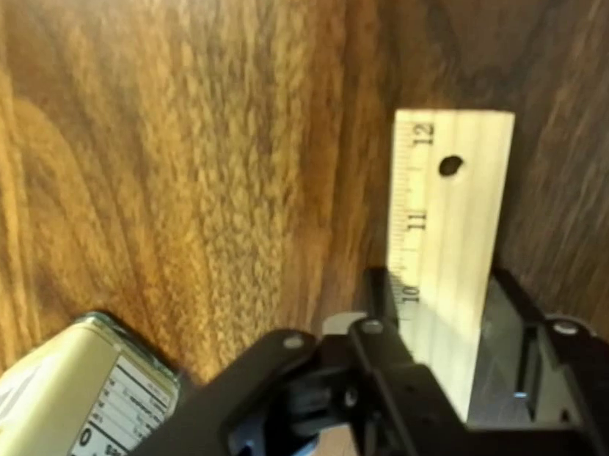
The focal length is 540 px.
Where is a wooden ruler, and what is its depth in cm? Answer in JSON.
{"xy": [449, 141], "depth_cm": 14.7}
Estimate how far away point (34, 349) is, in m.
0.179
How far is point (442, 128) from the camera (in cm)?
14.5
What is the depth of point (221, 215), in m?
0.158
